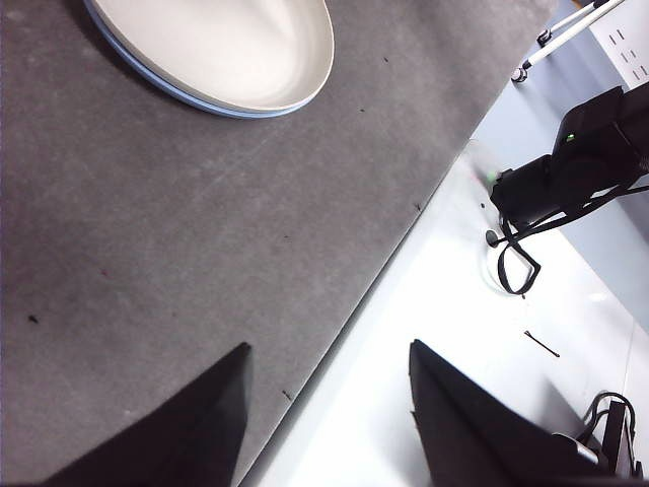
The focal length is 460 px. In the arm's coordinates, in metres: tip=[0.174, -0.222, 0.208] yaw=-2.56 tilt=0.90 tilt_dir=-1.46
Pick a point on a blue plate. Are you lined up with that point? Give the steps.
Blue plate: pixel (188, 98)
Where the gripper would land if it went straight down: (175, 408)
Offset right in the image ≈ -0.023 m (as if seen from straight overhead; perspective puts the point's pixel right of the landing spot)
Offset up in the image ≈ 0.202 m
Image right, in the arm's axes = (cos(yaw), sin(yaw)) = (cos(-2.56), sin(-2.56)) = (-0.836, -0.549)
Image up, in the arm's axes = (-sin(yaw), cos(yaw)) = (0.549, -0.836)
Move = offset right × image right + offset up × image up = -0.023 × (-0.836, -0.549) + 0.202 × (0.549, -0.836) = (0.130, -0.156) m
New position = tip + move = (0.174, -0.222) + (0.130, -0.156) = (0.304, -0.378) m
Distance to move = √(0.130² + (-0.156)²) = 0.203 m
Lined up (within 0.02 m)? 0.203 ≥ 0.02, so no
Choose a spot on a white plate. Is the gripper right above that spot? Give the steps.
White plate: pixel (241, 55)
Where the gripper would land if it went straight down: (175, 408)
Offset right in the image ≈ 0.013 m
Offset up in the image ≈ 0.268 m
Image right, in the arm's axes = (cos(yaw), sin(yaw)) = (cos(-2.56), sin(-2.56)) = (-0.836, -0.549)
Image up, in the arm's axes = (-sin(yaw), cos(yaw)) = (0.549, -0.836)
Move = offset right × image right + offset up × image up = 0.013 × (-0.836, -0.549) + 0.268 × (0.549, -0.836) = (0.136, -0.231) m
New position = tip + move = (0.174, -0.222) + (0.136, -0.231) = (0.310, -0.453) m
Distance to move = √(0.136² + (-0.231)²) = 0.268 m
Lined up (within 0.02 m)? 0.268 ≥ 0.02, so no
